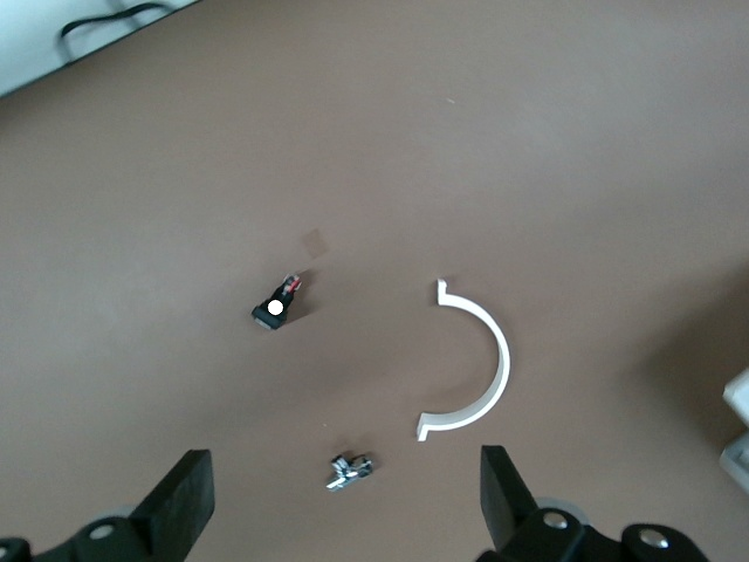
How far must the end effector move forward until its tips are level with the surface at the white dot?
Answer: About 335 mm
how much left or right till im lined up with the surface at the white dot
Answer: Left: 102 mm
